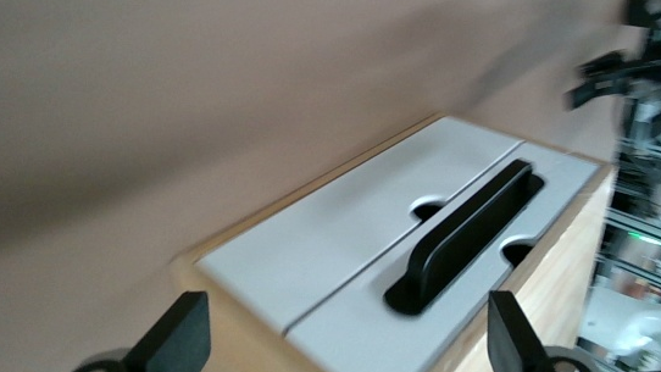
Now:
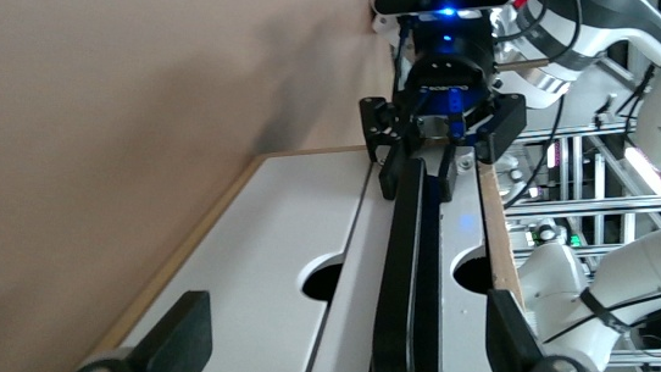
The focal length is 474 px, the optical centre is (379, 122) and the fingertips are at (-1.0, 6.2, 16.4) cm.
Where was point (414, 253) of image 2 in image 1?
[475, 214]
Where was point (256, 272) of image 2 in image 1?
[392, 189]
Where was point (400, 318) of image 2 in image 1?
[434, 242]
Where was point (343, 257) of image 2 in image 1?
[446, 203]
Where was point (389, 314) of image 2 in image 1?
[435, 237]
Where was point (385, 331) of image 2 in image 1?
[423, 245]
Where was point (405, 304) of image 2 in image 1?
[443, 236]
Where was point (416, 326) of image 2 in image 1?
[448, 254]
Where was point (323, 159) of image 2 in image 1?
[482, 133]
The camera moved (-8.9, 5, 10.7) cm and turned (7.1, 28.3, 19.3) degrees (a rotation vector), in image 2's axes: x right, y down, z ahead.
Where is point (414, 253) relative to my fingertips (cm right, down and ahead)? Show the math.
Match in image 1: (475, 214)
Lens distortion: small
With the camera's turn undone = (475, 214) rotated by (-7.1, -28.3, -19.3) degrees = (276, 280)
Parallax in x = 276 - 414 = -138 px
Pixels from centre = 276 - 379 = -103 px
Depth = (focal length * move right - pixels from centre * move ahead) / parallax = (474 * (-8.9) - (-103) * 10.7) / (-138) = (-4218.6 - (-1102.1)) / (-138) = -3116.5 / (-138) = 22.6 cm
Right of the camera = (x - centre x) * depth / focal length = (414 - 379) * 22.6 / 474 = 1.7 cm
Down from the camera = (y - centre y) * depth / focal length = (253 - 122) * 22.6 / 474 = 6.2 cm
From the fingertips = (right, down, depth) - fingertips = (1.7, 6.2, 22.6) - (-1.0, 6.2, 16.4) = (2.7, 0.0, 6.2) cm
Is that point where the fingertips would close? no
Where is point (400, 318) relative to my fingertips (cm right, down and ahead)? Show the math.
Match in image 1: (434, 242)
Lens distortion: small
With the camera's turn undone = (434, 242) rotated by (-7.1, -28.3, -19.3) degrees = (245, 328)
Parallax in x = 245 - 400 = -155 px
Pixels from centre = 245 - 379 = -134 px
Depth = (focal length * move right - pixels from centre * move ahead) / parallax = (474 * (-8.9) - (-134) * 10.7) / (-155) = (-4218.6 - (-1433.8)) / (-155) = -2784.8 / (-155) = 18.0 cm
Right of the camera = (x - centre x) * depth / focal length = (400 - 379) * 18.0 / 474 = 0.8 cm
Down from the camera = (y - centre y) * depth / focal length = (318 - 122) * 18.0 / 474 = 7.4 cm
From the fingertips = (right, down, depth) - fingertips = (0.8, 7.4, 18.0) - (-1.0, 6.2, 16.4) = (1.8, 1.2, 1.6) cm
Is that point where the fingertips would close? maybe
